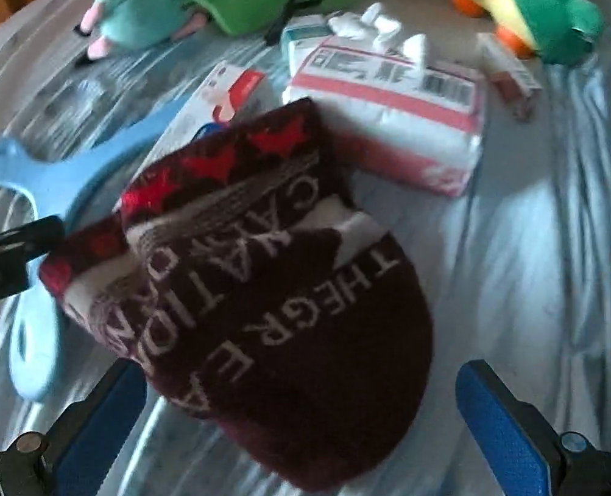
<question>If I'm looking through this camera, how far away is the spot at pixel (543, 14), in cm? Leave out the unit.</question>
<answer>23.4</answer>
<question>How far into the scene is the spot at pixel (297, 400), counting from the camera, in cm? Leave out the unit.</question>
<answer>12.9</answer>
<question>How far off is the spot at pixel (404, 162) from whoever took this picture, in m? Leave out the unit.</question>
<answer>0.206</answer>
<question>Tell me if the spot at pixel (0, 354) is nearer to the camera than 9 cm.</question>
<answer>No.</answer>
